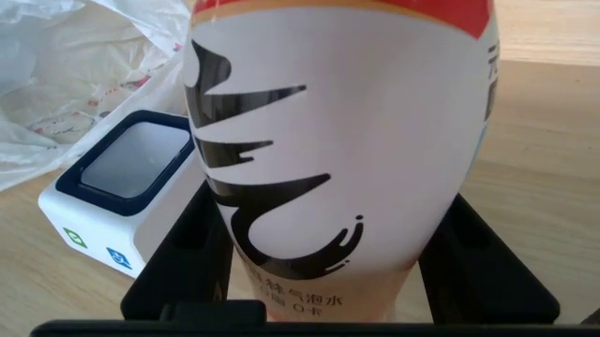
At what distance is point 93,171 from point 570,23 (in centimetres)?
51.3

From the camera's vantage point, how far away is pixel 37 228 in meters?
0.280

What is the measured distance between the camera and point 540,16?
0.351m

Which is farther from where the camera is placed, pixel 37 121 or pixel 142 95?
pixel 37 121

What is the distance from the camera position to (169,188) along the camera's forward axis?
0.236m

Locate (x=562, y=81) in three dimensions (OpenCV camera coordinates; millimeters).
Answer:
(325, -109, 374)

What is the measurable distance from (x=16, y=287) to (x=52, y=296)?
34 mm

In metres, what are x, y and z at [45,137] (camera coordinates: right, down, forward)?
(-0.338, -0.043, 0.403)

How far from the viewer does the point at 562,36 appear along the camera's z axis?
356mm

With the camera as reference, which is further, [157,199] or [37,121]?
[37,121]

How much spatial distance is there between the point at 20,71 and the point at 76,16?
12.7cm

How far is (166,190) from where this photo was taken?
0.769 feet

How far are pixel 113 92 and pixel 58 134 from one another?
0.103m

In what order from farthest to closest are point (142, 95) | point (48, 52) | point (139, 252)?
1. point (48, 52)
2. point (142, 95)
3. point (139, 252)

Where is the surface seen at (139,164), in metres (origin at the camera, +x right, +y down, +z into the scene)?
(-0.129, -0.004, 0.245)

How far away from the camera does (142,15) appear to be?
367 mm

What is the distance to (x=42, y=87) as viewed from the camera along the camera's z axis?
449 mm

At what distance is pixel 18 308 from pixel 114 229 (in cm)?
10.6

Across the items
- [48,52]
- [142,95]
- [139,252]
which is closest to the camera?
[139,252]

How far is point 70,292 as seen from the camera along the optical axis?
9.20 inches

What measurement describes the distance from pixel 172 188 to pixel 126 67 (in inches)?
12.89

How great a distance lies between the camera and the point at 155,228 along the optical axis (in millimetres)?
226

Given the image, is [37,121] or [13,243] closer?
[13,243]
